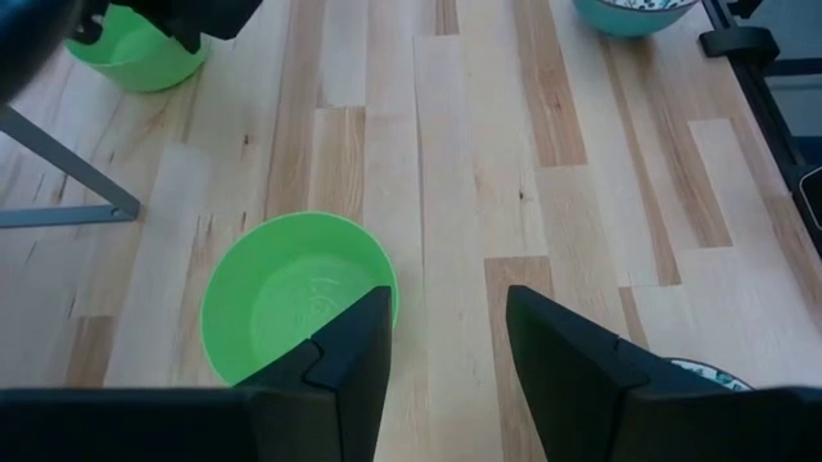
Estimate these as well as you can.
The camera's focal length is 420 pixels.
Shift the hand to face the blue-and-white patterned mini bowl near (626, 18): how much over and up or down? 15.8 cm right / 10.6 cm up
Determine if the end effector, advanced 48 cm along its pointing direction, would still be short of the blue-and-white patterned mini bowl near (626, 18). Write 1 for yes and 0 for no. 0
How far should you strafe to line up with the plain green bowl near (310, 262)? 8.6 cm left
